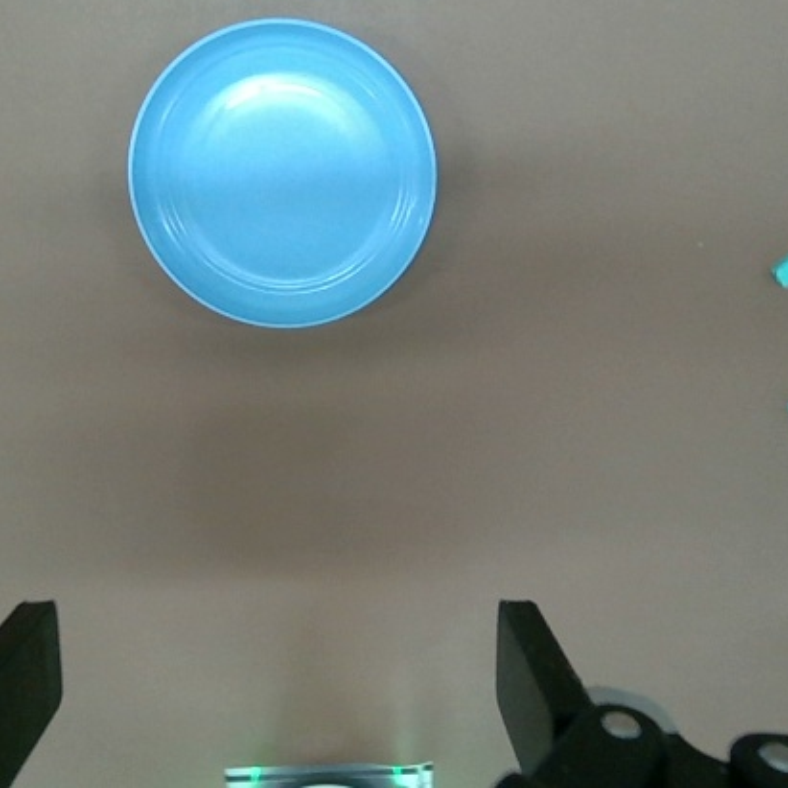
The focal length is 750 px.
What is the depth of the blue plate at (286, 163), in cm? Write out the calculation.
Real size ≈ 19.7 cm
Edges: (129, 173), (436, 173)
Apparent size = 436 - 129 = 307 px
Distance = focal length × real size / apparent size = 750 × 19.7 / 307 = 48.1 cm
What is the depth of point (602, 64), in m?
0.478
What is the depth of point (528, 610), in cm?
15.4
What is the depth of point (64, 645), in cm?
64.0
